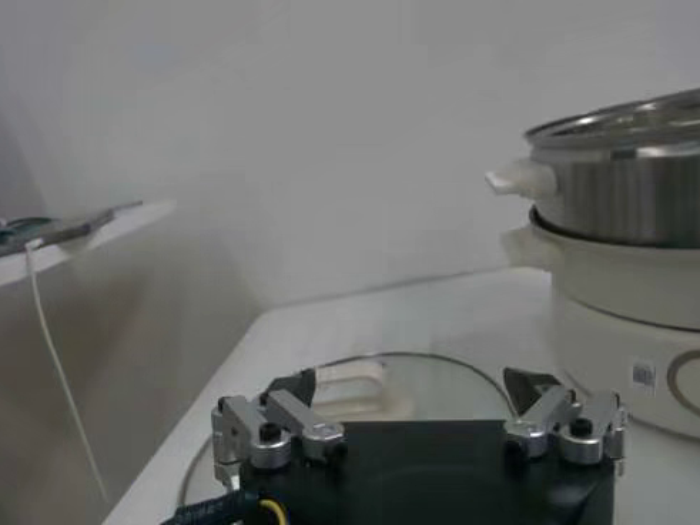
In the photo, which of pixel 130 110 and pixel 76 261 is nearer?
pixel 130 110

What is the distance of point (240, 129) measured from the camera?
725 mm

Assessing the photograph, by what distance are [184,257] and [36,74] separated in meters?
0.345

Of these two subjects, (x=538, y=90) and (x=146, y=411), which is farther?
(x=146, y=411)

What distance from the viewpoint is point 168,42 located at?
705 mm

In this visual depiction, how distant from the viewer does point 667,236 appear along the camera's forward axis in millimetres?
267

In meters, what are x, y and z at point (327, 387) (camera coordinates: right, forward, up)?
(-0.019, 0.421, -0.111)

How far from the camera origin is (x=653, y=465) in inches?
11.68

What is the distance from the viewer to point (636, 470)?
0.297 meters

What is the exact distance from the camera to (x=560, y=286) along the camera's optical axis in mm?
364

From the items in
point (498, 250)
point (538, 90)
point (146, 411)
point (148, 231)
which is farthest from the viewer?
point (146, 411)

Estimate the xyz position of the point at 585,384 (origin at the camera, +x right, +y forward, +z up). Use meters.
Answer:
(0.189, 0.361, -0.097)

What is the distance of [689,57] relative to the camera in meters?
0.610

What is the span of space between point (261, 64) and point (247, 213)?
221mm

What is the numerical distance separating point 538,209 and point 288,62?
46.2cm

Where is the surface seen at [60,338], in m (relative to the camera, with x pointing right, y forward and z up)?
(-0.518, 0.875, -0.137)

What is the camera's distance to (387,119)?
2.271 ft

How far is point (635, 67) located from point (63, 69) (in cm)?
83.1

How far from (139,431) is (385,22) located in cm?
83.5

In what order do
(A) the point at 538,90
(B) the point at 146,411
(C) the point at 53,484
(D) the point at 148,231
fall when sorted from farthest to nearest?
(C) the point at 53,484, (B) the point at 146,411, (D) the point at 148,231, (A) the point at 538,90

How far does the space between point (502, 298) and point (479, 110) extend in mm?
273

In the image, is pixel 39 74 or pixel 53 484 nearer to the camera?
pixel 39 74

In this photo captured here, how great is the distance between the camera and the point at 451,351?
20.36 inches
